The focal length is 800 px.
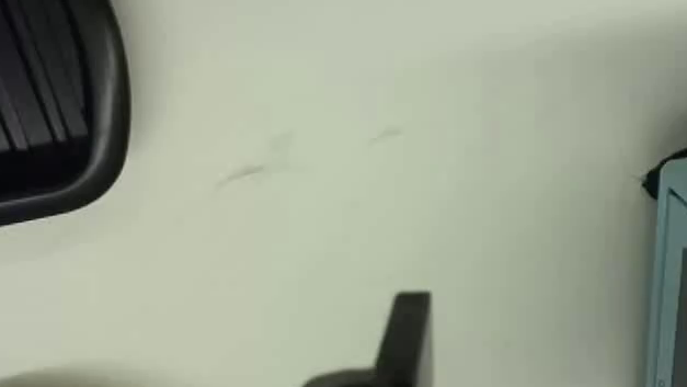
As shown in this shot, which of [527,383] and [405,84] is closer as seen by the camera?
[405,84]

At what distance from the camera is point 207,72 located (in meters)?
0.379

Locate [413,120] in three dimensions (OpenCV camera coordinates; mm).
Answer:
(35, -36, 396)

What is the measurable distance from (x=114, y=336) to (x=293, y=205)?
0.113 m

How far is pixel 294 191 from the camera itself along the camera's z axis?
1.331 feet

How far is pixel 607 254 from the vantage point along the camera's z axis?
0.440 metres

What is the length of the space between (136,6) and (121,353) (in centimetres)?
17.7

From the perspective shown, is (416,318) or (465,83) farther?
(465,83)

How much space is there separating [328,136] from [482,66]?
8.2 cm

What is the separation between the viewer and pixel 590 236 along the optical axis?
433 mm

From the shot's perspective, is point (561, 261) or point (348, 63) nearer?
point (348, 63)

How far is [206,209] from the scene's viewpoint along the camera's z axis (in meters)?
0.405

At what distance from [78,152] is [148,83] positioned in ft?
0.138

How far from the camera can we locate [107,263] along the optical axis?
0.412 m

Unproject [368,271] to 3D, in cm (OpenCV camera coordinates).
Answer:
(1.4, 4.1, 42.8)

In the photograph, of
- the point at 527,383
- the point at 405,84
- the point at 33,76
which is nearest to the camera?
the point at 33,76

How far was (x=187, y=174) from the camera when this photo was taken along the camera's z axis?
39.7 centimetres

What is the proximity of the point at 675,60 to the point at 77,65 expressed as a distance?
28.1 cm

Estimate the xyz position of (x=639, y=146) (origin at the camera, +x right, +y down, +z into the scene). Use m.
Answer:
(0.158, -0.026, 0.413)

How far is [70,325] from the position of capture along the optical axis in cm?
42.4

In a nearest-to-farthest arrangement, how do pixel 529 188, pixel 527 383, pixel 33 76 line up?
pixel 33 76, pixel 529 188, pixel 527 383

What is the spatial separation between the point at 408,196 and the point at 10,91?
0.180 meters

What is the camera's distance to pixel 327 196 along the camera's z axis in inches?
16.07
